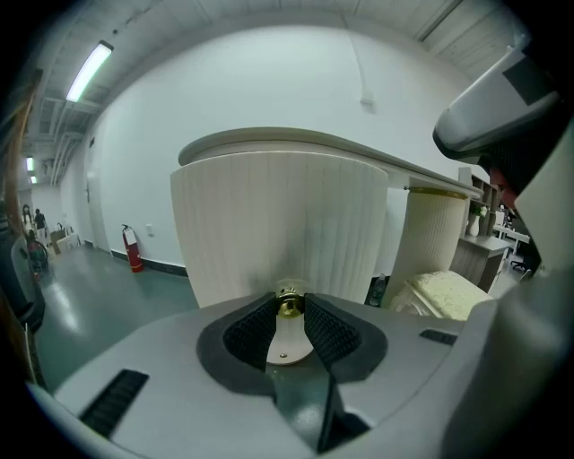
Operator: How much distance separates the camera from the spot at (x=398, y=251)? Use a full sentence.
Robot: The estimated depth of the spot at (x=398, y=251) from the camera is 584 millimeters.
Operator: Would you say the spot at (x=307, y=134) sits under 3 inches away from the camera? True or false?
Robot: False
